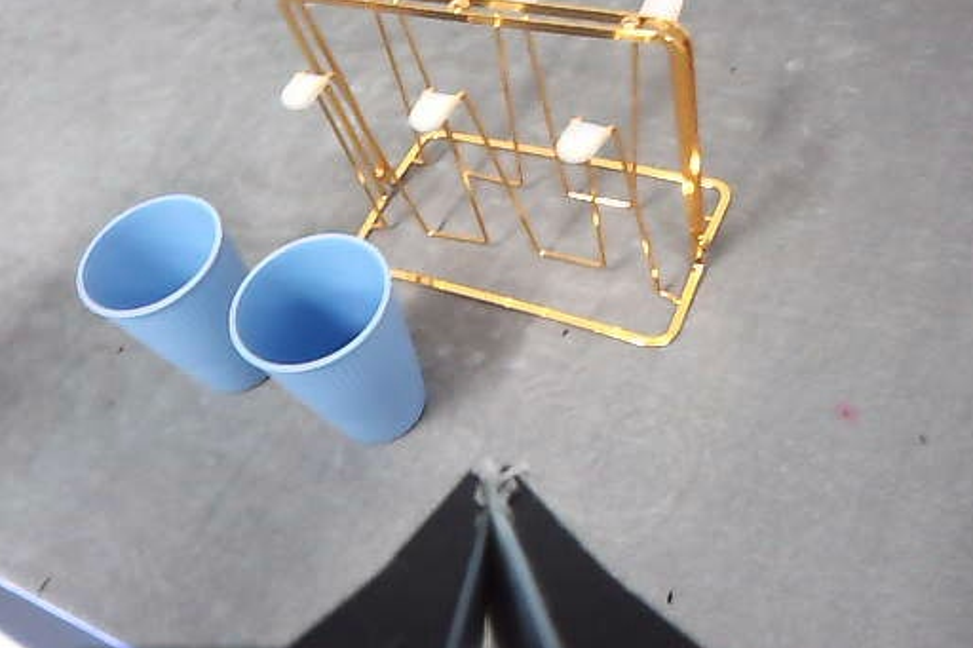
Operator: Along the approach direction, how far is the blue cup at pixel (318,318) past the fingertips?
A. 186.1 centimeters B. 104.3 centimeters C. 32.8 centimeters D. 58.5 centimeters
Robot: C
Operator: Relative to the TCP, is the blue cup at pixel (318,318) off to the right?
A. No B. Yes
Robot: A
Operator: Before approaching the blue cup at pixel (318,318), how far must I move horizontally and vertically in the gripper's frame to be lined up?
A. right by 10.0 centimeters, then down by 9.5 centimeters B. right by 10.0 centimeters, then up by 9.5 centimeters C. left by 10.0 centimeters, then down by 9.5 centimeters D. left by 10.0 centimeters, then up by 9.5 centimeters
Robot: C
